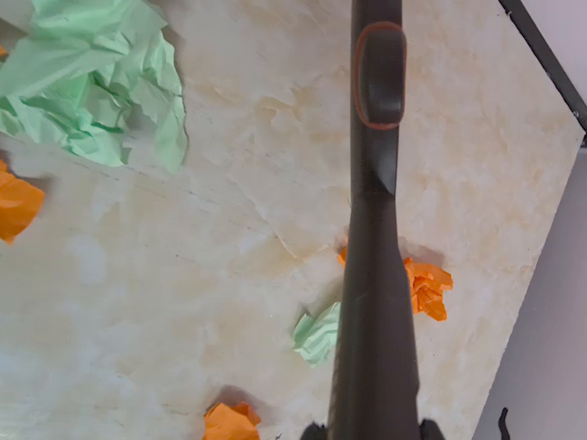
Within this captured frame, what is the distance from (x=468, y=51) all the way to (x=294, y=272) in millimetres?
235

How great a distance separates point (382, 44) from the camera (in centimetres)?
11.9

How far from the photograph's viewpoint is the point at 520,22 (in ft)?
1.173

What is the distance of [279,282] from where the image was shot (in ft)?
0.921

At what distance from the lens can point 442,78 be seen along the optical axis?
314mm

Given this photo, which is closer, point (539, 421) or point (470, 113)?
point (470, 113)

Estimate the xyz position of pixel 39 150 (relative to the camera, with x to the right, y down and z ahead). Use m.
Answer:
(-0.118, -0.031, 0.215)

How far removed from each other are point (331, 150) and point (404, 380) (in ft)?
0.697

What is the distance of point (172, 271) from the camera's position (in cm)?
24.9

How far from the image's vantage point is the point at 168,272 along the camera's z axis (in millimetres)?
248

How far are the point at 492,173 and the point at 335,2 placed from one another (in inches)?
8.63

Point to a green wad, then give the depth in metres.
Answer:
(81,89), 0.198 metres

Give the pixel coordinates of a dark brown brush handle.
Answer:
[375, 161]

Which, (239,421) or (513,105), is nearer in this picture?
(239,421)

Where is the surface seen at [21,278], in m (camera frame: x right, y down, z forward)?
(-0.128, 0.027, 0.220)

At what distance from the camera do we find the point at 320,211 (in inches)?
11.24

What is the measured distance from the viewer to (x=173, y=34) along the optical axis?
22.7 cm

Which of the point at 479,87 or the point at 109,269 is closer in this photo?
the point at 109,269

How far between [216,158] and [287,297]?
0.103 m
